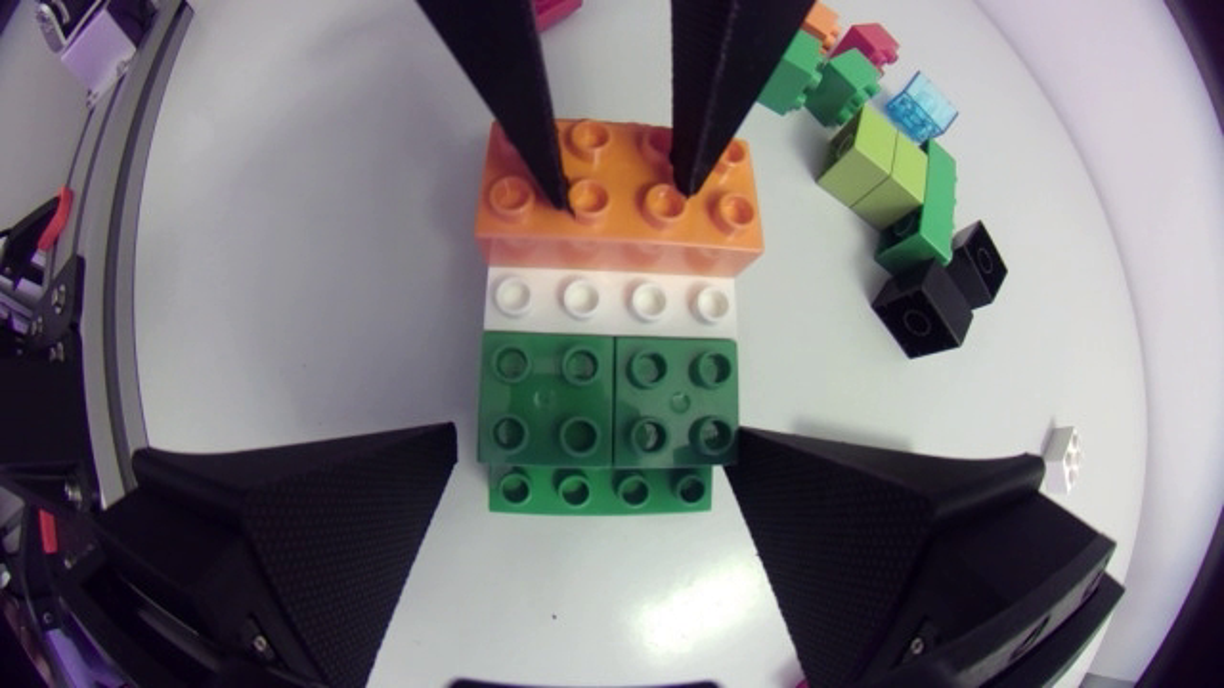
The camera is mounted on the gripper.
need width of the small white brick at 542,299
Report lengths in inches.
approximately 0.6 inches
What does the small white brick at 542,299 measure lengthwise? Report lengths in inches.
approximately 2.4 inches
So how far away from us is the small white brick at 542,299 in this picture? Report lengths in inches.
approximately 4.0 inches
